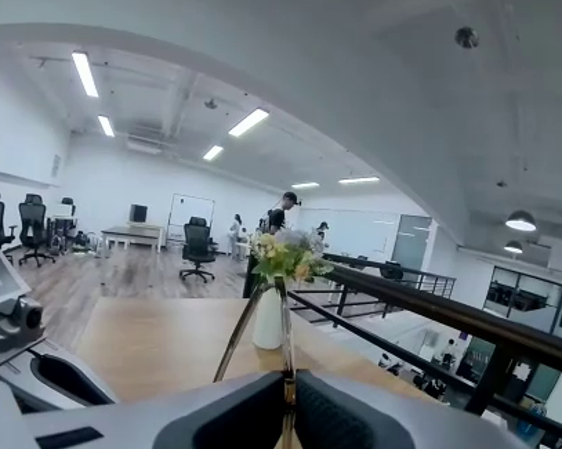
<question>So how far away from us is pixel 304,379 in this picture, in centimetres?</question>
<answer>8.1 centimetres from the camera.</answer>
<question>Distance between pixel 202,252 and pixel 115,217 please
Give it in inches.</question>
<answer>It comes to 124.1 inches.</answer>
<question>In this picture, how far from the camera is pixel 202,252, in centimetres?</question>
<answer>Approximately 368.7 centimetres.</answer>
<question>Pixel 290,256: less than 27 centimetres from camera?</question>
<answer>No.</answer>
